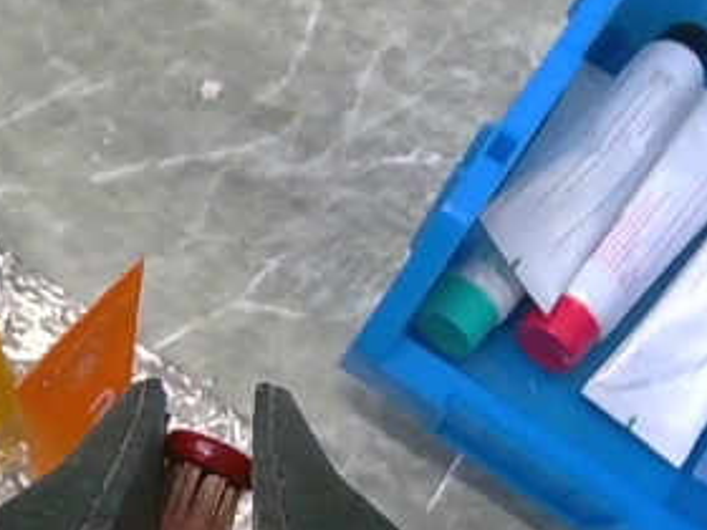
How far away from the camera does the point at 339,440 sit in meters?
0.40

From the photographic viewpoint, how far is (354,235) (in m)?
0.43

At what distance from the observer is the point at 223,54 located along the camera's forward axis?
1.490ft

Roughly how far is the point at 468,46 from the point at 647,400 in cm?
18.1

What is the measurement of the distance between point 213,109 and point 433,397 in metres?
0.17

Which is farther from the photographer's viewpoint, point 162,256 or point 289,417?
point 162,256

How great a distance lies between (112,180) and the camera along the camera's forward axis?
42.3 cm

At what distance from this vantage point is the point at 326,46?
1.525ft

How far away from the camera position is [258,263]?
1.383ft

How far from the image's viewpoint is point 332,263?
427mm

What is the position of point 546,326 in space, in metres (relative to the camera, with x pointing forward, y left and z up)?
(0.399, -0.074, -0.024)

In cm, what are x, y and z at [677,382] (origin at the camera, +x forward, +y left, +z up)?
(42.0, -13.1, -4.8)

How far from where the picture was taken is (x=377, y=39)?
1.545 ft

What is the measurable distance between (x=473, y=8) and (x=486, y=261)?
148mm

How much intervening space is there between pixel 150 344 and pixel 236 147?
0.321 ft

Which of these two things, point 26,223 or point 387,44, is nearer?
point 26,223

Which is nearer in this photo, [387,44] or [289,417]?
[289,417]

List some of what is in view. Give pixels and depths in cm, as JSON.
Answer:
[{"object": "adjacent orange toothpaste", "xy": [79, 382], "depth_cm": 24.8}, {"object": "toothbrush", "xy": [205, 458], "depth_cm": 12.2}]
